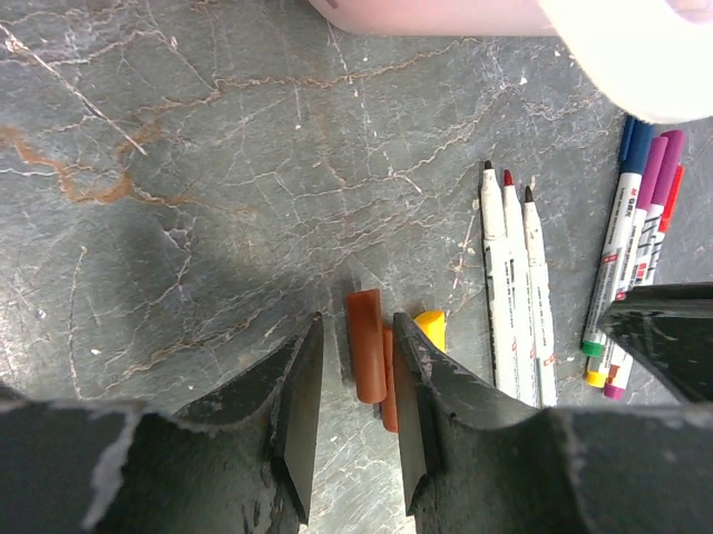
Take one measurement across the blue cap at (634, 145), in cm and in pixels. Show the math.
Physical size ≈ 1.3 cm
Edge pixels: (622, 143), (649, 149)
Size in the image = sqrt((649 - 622)^2 + (149 - 143)^2) = 28 px
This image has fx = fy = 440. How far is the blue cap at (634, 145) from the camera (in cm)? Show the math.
Distance from the camera = focal length * physical size / size in the image = 440 * 1.3 / 28 = 20.4 cm
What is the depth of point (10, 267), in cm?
10.8
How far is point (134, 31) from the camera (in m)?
0.115
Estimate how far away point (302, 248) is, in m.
0.147
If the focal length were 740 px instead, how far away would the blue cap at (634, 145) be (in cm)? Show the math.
Distance from the camera = focal length * physical size / size in the image = 740 * 1.3 / 28 = 34.4 cm
